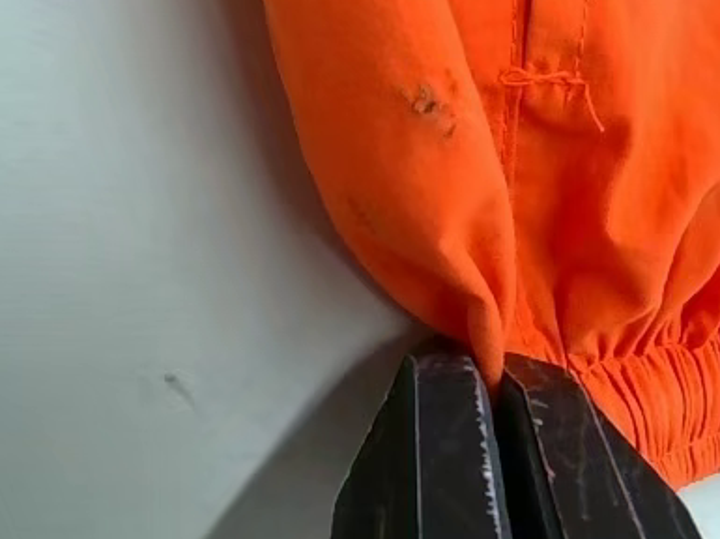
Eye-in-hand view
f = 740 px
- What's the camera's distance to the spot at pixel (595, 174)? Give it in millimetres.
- 91 mm
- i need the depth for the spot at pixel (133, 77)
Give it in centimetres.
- 8.0 cm
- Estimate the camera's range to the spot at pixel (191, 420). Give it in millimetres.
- 85 mm
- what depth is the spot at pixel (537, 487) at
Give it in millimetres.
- 62 mm
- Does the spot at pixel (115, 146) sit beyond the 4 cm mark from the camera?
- yes
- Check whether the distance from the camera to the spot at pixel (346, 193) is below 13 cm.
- yes
